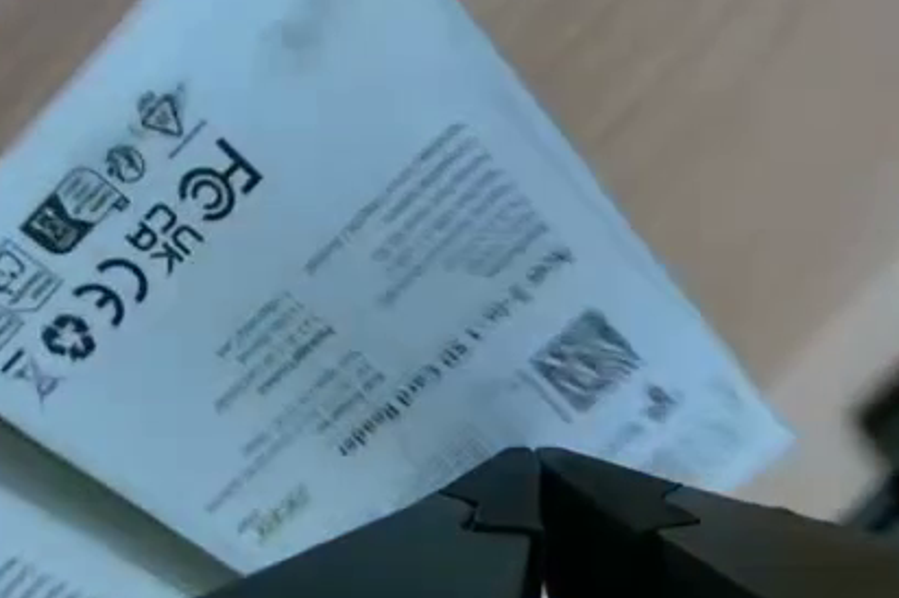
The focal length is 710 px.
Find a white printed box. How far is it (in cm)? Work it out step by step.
Location: (289, 284)
Opposite edges: (183, 534), (551, 125)
Apparent size = sqrt((551 - 183)^2 + (534 - 125)^2) = 550 px
Real size ≈ 8.4 cm
Distance = focal length * real size / apparent size = 710 * 8.4 / 550 = 10.8 cm
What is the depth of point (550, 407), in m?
0.12
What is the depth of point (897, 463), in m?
0.16
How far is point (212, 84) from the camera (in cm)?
8.9
